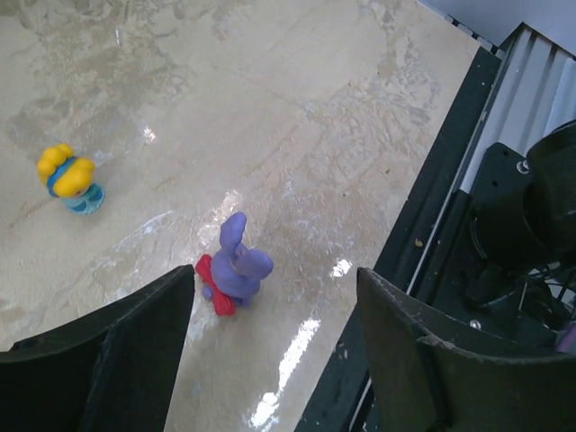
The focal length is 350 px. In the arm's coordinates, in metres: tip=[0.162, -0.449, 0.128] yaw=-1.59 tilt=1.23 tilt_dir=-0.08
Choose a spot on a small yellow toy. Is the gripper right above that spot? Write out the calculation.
Small yellow toy: at (65, 173)
Going straight down, the gripper lands at: (250, 311)
Offset right in the image: about -0.119 m
Offset up in the image: about 0.071 m
Image right, in the arm's axes = (cos(yaw), sin(yaw)) = (cos(-1.59), sin(-1.59)) = (-0.019, -1.000)
Image up, in the arm's axes = (-sin(yaw), cos(yaw)) = (1.000, -0.019)
Move = offset right * image right + offset up * image up = -0.119 * (-0.019, -1.000) + 0.071 * (1.000, -0.019) = (0.073, 0.118) m
Goal = tip + move = (0.162, -0.449) + (0.073, 0.118) = (0.235, -0.331) m
Length of the move = sqrt(0.073^2 + 0.118^2) = 0.139 m
Lined up (within 0.02 m)? 0.139 >= 0.02, so no
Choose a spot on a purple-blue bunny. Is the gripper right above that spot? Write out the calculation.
Purple-blue bunny: at (238, 265)
Going straight down, the gripper lands at: (250, 311)
Offset right in the image: about -0.013 m
Offset up in the image: about 0.015 m
Image right, in the arm's axes = (cos(yaw), sin(yaw)) = (cos(-1.59), sin(-1.59)) = (-0.019, -1.000)
Image up, in the arm's axes = (-sin(yaw), cos(yaw)) = (1.000, -0.019)
Move = offset right * image right + offset up * image up = -0.013 * (-0.019, -1.000) + 0.015 * (1.000, -0.019) = (0.015, 0.013) m
Goal = tip + move = (0.162, -0.449) + (0.015, 0.013) = (0.177, -0.436) m
Length of the move = sqrt(0.015^2 + 0.013^2) = 0.01985 m
Lined up (within 0.02 m)? 0.01985 < 0.02, so yes
